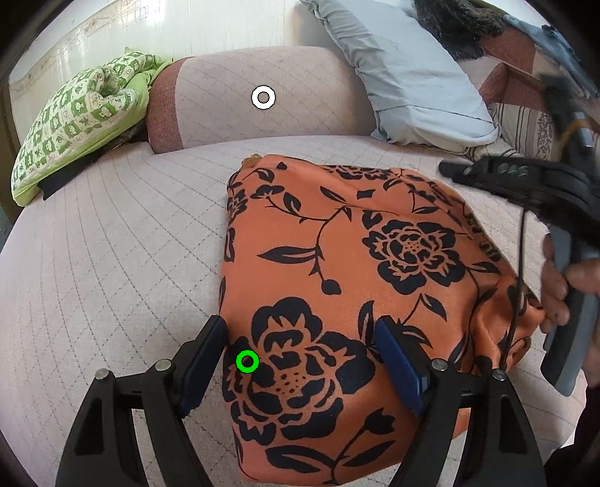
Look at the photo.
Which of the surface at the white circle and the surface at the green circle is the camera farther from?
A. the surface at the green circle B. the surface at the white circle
B
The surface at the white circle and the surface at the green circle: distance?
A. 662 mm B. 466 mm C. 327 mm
B
